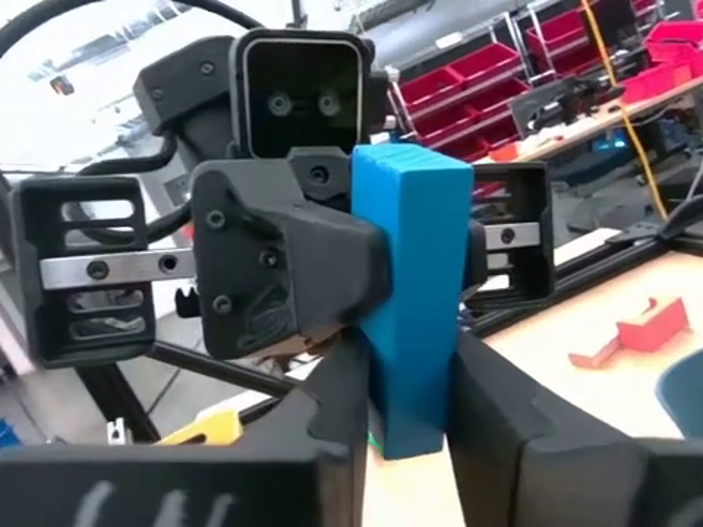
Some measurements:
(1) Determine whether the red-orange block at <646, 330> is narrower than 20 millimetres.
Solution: No.
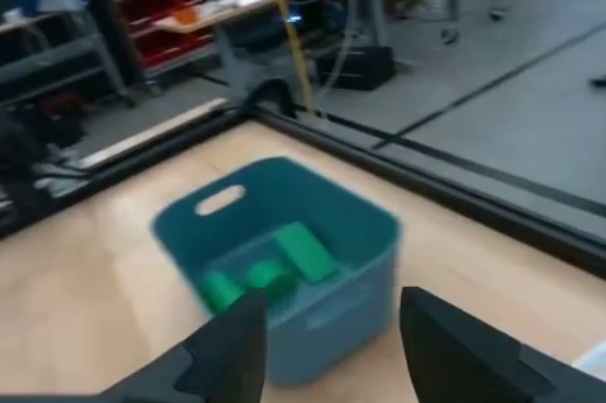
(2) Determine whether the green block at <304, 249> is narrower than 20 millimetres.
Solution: No.
